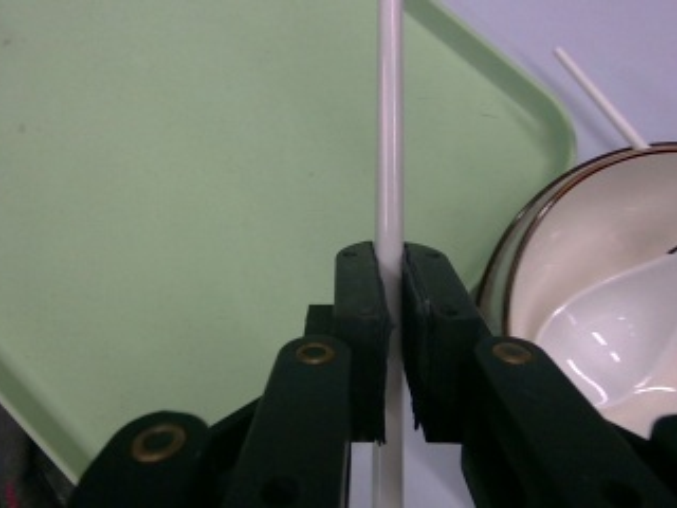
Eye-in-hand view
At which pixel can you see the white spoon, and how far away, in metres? x=663, y=295, 0.161 m
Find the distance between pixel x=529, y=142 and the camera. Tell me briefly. The z-distance from the camera to pixel x=529, y=142 is 0.216 m.
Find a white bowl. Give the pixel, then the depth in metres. x=578, y=244, 0.165 m
